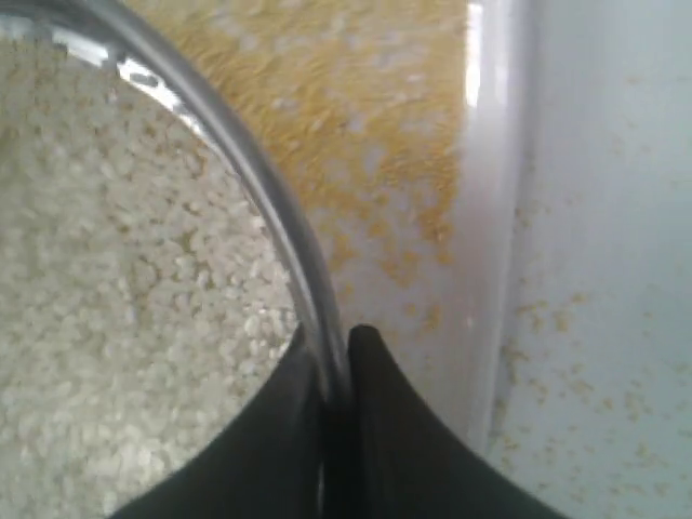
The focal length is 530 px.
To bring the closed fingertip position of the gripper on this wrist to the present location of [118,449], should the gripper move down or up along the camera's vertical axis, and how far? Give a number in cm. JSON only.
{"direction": "down", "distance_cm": 2.2}

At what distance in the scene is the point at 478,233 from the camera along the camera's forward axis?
171 mm

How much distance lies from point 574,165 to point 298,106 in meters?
0.090

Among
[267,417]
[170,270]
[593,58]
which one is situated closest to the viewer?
[267,417]

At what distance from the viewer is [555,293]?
0.173 m

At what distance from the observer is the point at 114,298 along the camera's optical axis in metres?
0.134

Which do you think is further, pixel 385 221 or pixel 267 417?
pixel 385 221

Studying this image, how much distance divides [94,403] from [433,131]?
0.403 ft

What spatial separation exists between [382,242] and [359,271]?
0.48 inches

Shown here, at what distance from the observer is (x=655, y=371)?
0.565 feet

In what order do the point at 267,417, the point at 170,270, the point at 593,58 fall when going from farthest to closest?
the point at 593,58 → the point at 170,270 → the point at 267,417

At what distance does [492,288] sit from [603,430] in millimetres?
59

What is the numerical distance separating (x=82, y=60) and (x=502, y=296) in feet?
0.455

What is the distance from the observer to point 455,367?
17.6cm

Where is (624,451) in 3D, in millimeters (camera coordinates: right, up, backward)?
(91, -70, -175)

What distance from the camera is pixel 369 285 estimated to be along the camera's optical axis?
17.6 centimetres

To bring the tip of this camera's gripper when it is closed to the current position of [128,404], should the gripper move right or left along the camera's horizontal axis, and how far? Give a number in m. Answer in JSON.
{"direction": "left", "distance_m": 0.054}

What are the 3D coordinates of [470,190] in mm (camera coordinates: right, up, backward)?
(40, 15, -170)

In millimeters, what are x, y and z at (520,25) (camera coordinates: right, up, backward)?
(55, 66, -167)

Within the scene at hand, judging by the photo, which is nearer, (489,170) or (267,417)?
(267,417)

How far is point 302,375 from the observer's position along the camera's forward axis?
3.76 inches

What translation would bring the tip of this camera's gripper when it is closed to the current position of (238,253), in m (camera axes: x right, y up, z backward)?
(-0.025, 0.028, -0.010)

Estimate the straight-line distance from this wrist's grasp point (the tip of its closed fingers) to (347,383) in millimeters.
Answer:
26

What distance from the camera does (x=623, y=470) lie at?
0.176m

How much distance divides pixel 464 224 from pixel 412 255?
0.019 metres

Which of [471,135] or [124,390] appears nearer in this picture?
[124,390]

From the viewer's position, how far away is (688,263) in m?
0.168
